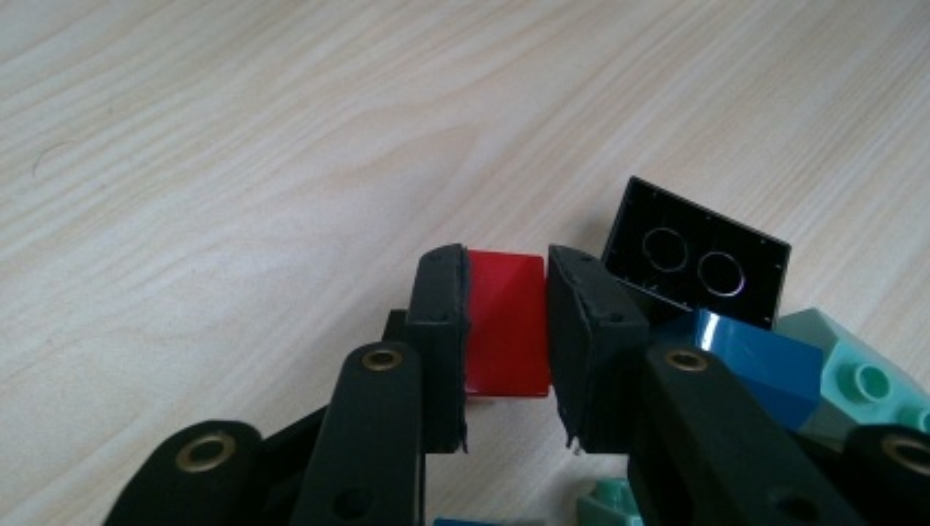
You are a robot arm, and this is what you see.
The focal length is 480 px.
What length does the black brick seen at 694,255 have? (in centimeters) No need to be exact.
5 cm
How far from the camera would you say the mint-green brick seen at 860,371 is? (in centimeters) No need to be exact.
11 cm
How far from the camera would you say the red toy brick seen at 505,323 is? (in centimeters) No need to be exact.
11 cm
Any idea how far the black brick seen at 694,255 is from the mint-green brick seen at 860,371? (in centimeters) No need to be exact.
5 cm
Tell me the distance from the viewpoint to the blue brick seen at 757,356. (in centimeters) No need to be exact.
11 cm
